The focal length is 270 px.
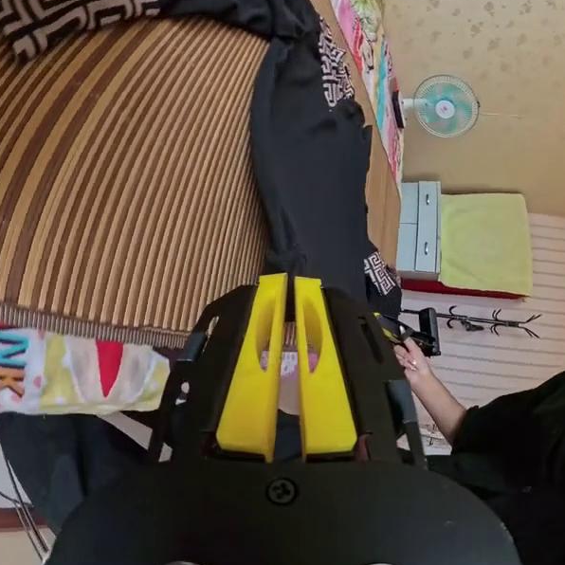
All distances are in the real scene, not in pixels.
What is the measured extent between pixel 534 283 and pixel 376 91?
2.83m

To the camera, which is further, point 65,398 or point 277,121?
point 277,121

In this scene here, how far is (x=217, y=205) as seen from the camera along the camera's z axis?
0.962 ft

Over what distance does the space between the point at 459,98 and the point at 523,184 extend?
5.545 feet

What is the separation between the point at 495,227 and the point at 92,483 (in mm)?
3320

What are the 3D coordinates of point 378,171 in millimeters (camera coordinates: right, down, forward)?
(413, -482, 1051)

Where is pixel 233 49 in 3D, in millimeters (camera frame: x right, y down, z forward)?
(-69, -311, 275)

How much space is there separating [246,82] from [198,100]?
10.4cm

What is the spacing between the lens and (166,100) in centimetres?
21.4

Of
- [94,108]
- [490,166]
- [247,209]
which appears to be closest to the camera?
[94,108]

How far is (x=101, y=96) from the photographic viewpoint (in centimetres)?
15.8

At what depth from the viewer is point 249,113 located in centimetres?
32.7

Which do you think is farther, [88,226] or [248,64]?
[248,64]

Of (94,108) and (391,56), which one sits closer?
(94,108)

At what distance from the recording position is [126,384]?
204mm

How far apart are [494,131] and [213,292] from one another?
2.63m

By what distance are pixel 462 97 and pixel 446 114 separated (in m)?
0.16

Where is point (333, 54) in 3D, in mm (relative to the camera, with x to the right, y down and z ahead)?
(125, -594, 538)

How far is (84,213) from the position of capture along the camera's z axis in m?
0.17

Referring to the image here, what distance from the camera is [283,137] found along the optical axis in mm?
396

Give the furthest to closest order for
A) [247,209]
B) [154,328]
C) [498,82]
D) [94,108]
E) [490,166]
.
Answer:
[490,166]
[498,82]
[247,209]
[154,328]
[94,108]

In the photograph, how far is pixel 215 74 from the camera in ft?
0.85

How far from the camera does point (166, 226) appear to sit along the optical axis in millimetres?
239
